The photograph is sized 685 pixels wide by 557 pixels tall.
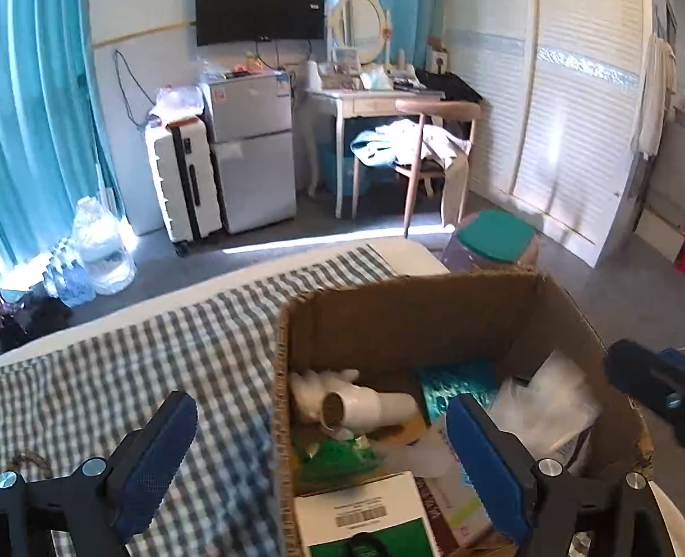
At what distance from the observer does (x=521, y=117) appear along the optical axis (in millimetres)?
1770

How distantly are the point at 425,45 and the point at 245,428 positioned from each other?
248.4 cm

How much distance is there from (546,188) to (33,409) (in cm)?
238.9

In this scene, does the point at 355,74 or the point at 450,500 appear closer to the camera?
the point at 450,500

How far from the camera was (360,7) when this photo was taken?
1572 millimetres

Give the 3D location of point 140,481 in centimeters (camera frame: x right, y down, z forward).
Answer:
(-4.8, 4.8, 6.2)

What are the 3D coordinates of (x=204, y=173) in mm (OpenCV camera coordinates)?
(-624, -487, 1445)

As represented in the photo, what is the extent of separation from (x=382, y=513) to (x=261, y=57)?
6.554ft

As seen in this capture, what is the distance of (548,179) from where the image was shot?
1792 mm

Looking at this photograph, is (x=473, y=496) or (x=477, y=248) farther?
(x=477, y=248)

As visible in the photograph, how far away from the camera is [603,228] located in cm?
155.8

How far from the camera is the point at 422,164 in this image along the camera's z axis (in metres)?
1.470

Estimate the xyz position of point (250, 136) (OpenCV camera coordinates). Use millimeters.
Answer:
(-419, -669, 1479)

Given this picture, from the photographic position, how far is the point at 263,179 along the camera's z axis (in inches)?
64.30

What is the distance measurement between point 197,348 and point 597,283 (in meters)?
1.981

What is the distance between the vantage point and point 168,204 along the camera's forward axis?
1.425 m

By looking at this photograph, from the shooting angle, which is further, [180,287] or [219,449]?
[180,287]

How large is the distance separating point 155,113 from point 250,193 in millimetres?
622

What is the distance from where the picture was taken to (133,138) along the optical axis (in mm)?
1480

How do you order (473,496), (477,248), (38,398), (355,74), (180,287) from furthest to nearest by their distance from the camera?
(355,74) → (180,287) → (477,248) → (38,398) → (473,496)

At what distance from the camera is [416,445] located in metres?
0.246

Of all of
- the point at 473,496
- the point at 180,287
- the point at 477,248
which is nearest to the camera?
the point at 473,496

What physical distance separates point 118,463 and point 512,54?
238.5 cm
